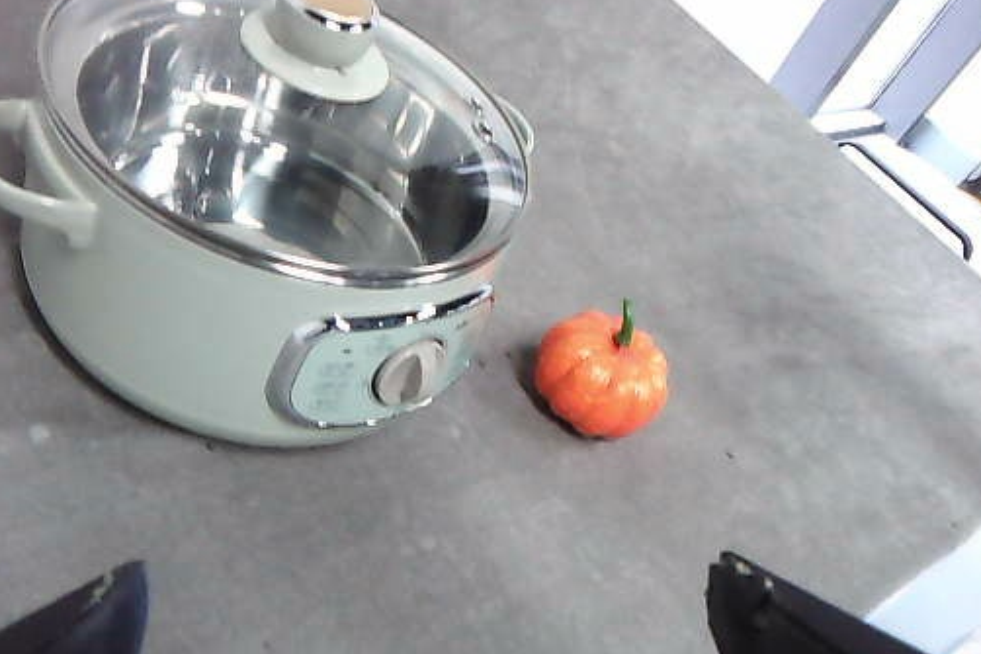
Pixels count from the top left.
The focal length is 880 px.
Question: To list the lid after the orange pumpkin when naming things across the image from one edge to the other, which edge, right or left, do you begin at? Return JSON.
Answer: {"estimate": "right"}

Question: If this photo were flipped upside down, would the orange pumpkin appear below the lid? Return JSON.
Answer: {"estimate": "no"}

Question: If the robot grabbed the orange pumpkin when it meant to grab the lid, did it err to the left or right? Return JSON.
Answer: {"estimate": "right"}

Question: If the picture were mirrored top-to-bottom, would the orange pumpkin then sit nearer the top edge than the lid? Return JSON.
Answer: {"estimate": "yes"}

